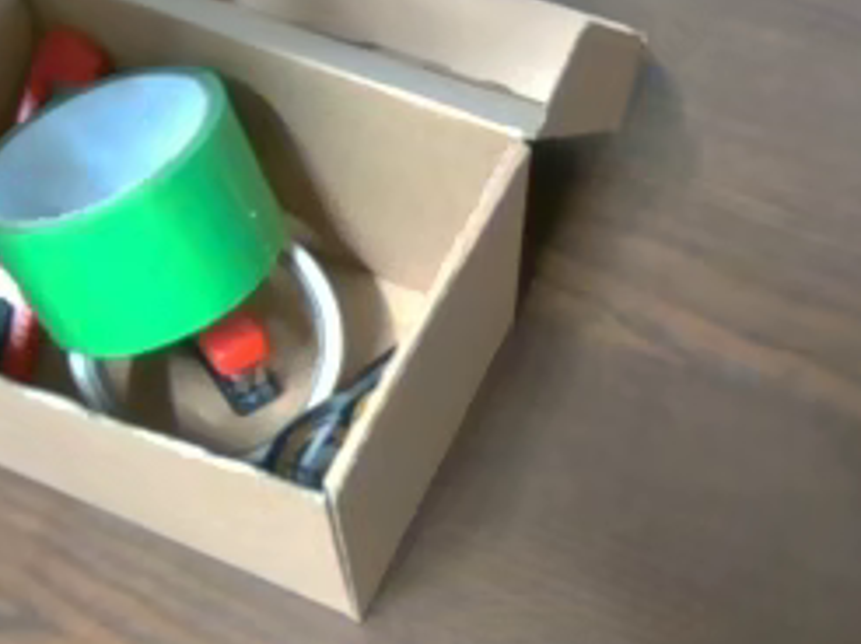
required jaw opening for the green roll - 81 mm
the green roll z distance from camera - 323 mm
